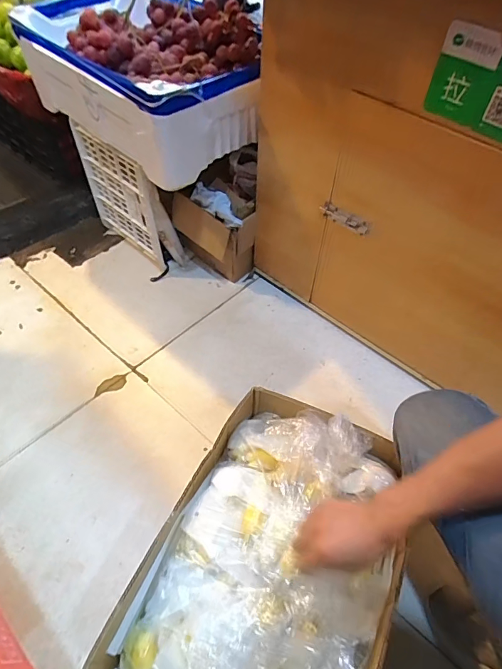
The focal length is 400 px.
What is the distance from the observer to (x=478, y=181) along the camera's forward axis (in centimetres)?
61.3

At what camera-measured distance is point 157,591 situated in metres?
0.514

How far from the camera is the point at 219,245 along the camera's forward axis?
3.320 feet

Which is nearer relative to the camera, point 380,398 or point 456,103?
point 456,103

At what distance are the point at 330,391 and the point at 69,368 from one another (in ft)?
1.955

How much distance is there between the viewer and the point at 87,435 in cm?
82.3

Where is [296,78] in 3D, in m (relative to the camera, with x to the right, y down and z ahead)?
(0.076, -0.405, 0.686)

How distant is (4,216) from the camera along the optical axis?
1144 mm

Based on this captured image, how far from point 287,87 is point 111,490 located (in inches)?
30.71

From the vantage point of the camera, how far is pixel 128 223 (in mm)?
1101

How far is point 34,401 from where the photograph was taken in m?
0.885

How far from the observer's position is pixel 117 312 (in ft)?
3.379

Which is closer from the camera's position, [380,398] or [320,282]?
[380,398]

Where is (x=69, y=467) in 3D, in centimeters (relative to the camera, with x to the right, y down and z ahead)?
(-35.2, 26.6, 78.4)

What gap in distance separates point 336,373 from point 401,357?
0.152 metres

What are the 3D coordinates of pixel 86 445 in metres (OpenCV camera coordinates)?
(-0.328, 0.230, 0.810)

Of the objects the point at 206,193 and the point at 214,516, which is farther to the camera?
the point at 206,193

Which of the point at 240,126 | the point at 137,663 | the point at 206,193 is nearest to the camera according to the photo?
the point at 137,663

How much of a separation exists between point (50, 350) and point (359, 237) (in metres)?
0.739

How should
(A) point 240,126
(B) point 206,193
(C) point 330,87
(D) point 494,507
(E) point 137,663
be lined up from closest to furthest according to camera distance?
1. (D) point 494,507
2. (E) point 137,663
3. (C) point 330,87
4. (A) point 240,126
5. (B) point 206,193

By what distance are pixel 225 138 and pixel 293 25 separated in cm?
24.7

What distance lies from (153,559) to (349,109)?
740 mm

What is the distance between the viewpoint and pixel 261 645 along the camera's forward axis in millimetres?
461
